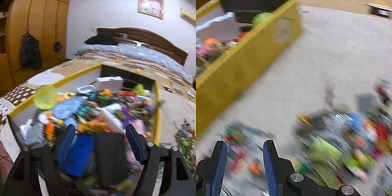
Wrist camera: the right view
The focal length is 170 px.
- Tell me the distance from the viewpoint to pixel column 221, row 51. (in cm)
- Somewhere near 26.9 cm.
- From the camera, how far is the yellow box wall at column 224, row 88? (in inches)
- It's 10.1 in away.
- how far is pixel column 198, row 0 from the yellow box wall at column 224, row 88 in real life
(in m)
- It comes to 2.273 m.
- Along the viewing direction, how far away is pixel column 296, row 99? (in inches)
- Estimated at 10.8 in.
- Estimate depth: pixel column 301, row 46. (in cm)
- 36.4 cm.
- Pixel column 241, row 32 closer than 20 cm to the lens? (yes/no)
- No.
